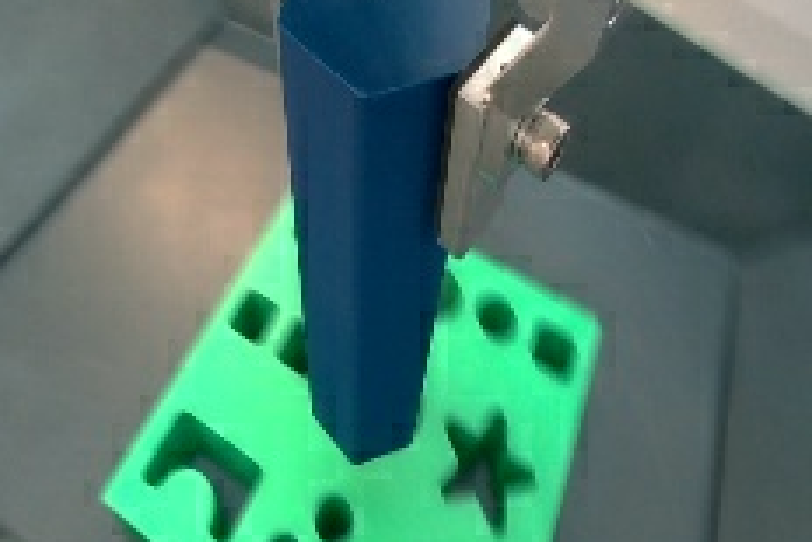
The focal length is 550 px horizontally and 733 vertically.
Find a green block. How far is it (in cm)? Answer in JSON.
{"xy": [236, 480], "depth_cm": 35.9}
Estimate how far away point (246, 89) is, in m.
0.56
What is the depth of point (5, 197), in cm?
45.7
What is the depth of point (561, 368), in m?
0.38
